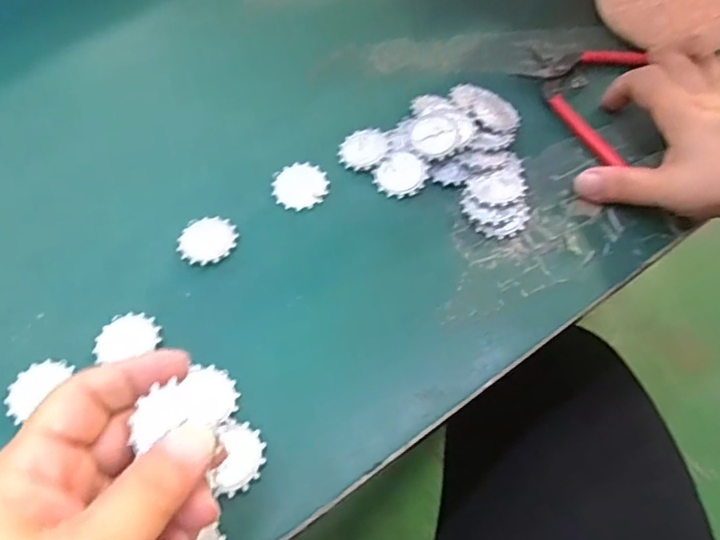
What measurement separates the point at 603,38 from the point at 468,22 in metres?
0.102

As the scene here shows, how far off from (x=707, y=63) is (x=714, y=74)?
1.3cm

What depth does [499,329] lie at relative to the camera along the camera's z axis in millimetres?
315

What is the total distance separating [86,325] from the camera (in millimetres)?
310

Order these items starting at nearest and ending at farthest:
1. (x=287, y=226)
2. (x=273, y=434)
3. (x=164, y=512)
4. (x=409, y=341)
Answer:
(x=164, y=512)
(x=273, y=434)
(x=409, y=341)
(x=287, y=226)

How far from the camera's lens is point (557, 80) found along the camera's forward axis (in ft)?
1.326

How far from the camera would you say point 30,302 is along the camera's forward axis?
0.319 metres

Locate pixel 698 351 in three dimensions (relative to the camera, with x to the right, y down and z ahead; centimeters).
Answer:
(63.5, 15.3, 110.3)

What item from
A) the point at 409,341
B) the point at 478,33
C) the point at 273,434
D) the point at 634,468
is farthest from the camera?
the point at 634,468

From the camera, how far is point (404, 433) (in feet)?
0.942

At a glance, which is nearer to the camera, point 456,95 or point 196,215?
point 196,215

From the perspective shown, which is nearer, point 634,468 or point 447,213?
point 447,213

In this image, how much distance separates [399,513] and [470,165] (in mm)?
699

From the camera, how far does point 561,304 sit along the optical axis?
32.3 cm

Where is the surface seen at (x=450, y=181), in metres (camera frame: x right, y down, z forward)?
(0.056, -0.055, 0.361)

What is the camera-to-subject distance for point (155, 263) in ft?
1.076

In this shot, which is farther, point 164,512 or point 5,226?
point 5,226

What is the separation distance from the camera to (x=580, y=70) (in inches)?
16.27

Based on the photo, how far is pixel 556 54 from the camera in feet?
1.387

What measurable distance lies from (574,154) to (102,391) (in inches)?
12.34

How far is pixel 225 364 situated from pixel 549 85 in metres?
0.285

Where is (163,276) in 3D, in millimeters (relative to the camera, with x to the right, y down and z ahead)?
(-113, 3, 324)

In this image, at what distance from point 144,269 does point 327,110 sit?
164 mm
